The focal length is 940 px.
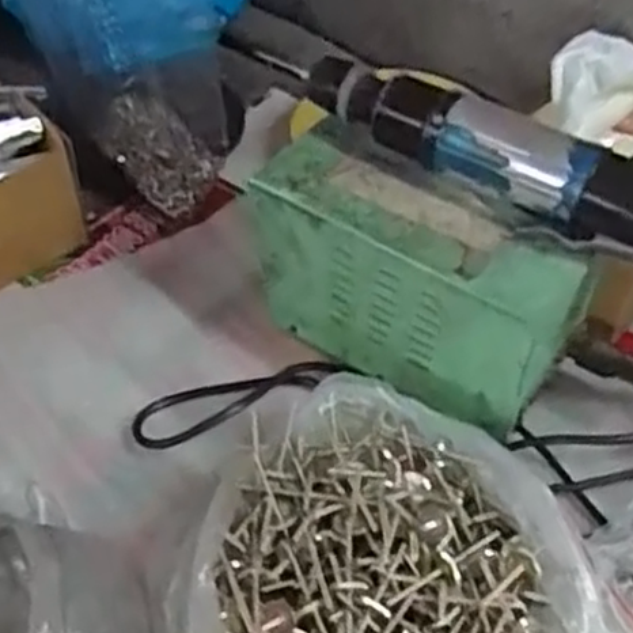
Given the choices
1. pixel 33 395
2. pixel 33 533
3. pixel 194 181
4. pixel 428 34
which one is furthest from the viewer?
pixel 428 34

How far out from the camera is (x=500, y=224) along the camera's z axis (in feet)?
1.388

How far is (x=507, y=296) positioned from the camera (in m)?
0.392

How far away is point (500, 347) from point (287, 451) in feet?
0.346

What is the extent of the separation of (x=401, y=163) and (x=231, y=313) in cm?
13.1

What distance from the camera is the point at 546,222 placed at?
40.9 centimetres

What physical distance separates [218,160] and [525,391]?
24.5 cm

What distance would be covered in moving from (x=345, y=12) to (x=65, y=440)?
0.372m

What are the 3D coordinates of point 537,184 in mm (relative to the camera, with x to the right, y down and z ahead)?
(95, -57, 403)

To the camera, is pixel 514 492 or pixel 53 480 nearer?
pixel 514 492

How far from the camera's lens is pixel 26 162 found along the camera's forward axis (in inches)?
19.81

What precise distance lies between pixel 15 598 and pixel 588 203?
0.290m

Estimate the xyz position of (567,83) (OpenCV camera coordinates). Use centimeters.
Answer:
(13.0, -12.0, 48.4)

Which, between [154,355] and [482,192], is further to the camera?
[154,355]

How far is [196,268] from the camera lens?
1.769 feet

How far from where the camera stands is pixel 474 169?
0.417 metres

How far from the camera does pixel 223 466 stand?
447 millimetres

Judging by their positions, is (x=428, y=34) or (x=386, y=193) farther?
(x=428, y=34)

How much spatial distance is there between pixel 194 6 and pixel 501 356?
33.5cm

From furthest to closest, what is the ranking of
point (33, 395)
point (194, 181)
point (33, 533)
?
point (194, 181) > point (33, 395) > point (33, 533)

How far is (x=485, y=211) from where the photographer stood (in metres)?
0.427

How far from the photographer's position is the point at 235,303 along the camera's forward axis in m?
0.522

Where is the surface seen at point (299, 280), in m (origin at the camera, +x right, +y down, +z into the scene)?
(-0.008, -0.018, 0.467)
